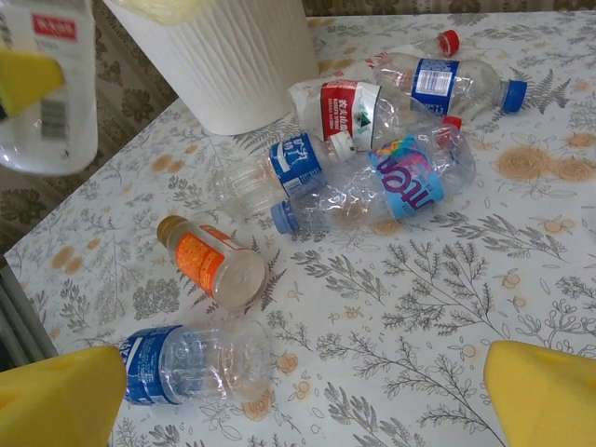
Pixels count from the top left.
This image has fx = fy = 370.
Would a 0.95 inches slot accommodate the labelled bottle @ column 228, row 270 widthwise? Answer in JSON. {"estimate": false}
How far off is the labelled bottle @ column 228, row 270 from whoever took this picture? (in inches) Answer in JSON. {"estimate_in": 12.5}
